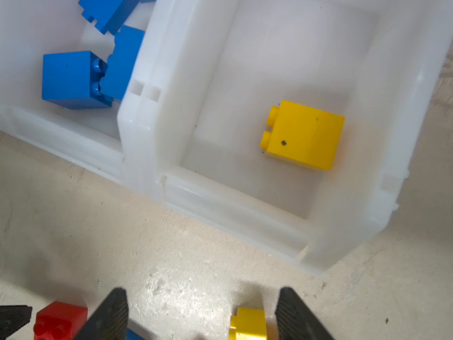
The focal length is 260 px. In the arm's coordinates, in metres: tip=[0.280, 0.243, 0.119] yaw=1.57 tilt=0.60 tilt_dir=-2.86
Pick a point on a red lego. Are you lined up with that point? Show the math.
Red lego: at (61, 319)
Where the gripper would land if it went straight down: (226, 244)
Error right in the picture ≈ -0.123 m
Error up in the picture ≈ -0.053 m
Picture right, in the arm's axes = (cos(yaw), sin(yaw)) = (cos(1.57), sin(1.57)) = (0.001, 1.000)
Picture up, in the arm's axes = (-sin(yaw), cos(yaw)) = (-1.000, 0.001)
Move = error right × picture right + error up × picture up = -0.123 × (0.001, 1.000) + (-0.053) × (-1.000, 0.001) = (0.053, -0.123) m
Target = tip + move = (0.280, 0.243) + (0.053, -0.123) = (0.333, 0.120) m
Distance to move = √(0.053² + (-0.123)²) = 0.134 m
Lined up (within 0.02 m)? 0.134 ≥ 0.02, so no
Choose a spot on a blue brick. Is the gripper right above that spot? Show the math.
Blue brick: at (74, 71)
Where the gripper would land if it went straight down: (226, 244)
Error right in the picture ≈ -0.103 m
Error up in the picture ≈ 0.117 m
Picture right, in the arm's axes = (cos(yaw), sin(yaw)) = (cos(1.57), sin(1.57)) = (0.001, 1.000)
Picture up, in the arm's axes = (-sin(yaw), cos(yaw)) = (-1.000, 0.001)
Move = error right × picture right + error up × picture up = -0.103 × (0.001, 1.000) + 0.117 × (-1.000, 0.001) = (-0.117, -0.103) m
Target = tip + move = (0.280, 0.243) + (-0.117, -0.103) = (0.163, 0.140) m
Distance to move = √((-0.117)² + (-0.103)²) = 0.156 m
Lined up (within 0.02 m)? 0.156 ≥ 0.02, so no
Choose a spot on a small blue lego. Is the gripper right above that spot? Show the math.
Small blue lego: at (107, 1)
Where the gripper would land if it went straight down: (226, 244)
Error right in the picture ≈ -0.088 m
Error up in the picture ≈ 0.176 m
Picture right, in the arm's axes = (cos(yaw), sin(yaw)) = (cos(1.57), sin(1.57)) = (0.001, 1.000)
Picture up, in the arm's axes = (-sin(yaw), cos(yaw)) = (-1.000, 0.001)
Move = error right × picture right + error up × picture up = -0.088 × (0.001, 1.000) + 0.176 × (-1.000, 0.001) = (-0.176, -0.088) m
Target = tip + move = (0.280, 0.243) + (-0.176, -0.088) = (0.104, 0.155) m
Distance to move = √((-0.176)² + (-0.088)²) = 0.197 m
Lined up (within 0.02 m)? 0.197 ≥ 0.02, so no
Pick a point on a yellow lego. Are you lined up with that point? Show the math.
Yellow lego: at (303, 137)
Where the gripper would land if it went straight down: (226, 244)
Error right in the picture ≈ 0.051 m
Error up in the picture ≈ 0.067 m
Picture right, in the arm's axes = (cos(yaw), sin(yaw)) = (cos(1.57), sin(1.57)) = (0.001, 1.000)
Picture up, in the arm's axes = (-sin(yaw), cos(yaw)) = (-1.000, 0.001)
Move = error right × picture right + error up × picture up = 0.051 × (0.001, 1.000) + 0.067 × (-1.000, 0.001) = (-0.067, 0.051) m
Target = tip + move = (0.280, 0.243) + (-0.067, 0.051) = (0.213, 0.294) m
Distance to move = √((-0.067)² + 0.051²) = 0.084 m
Lined up (within 0.02 m)? 0.084 ≥ 0.02, so no
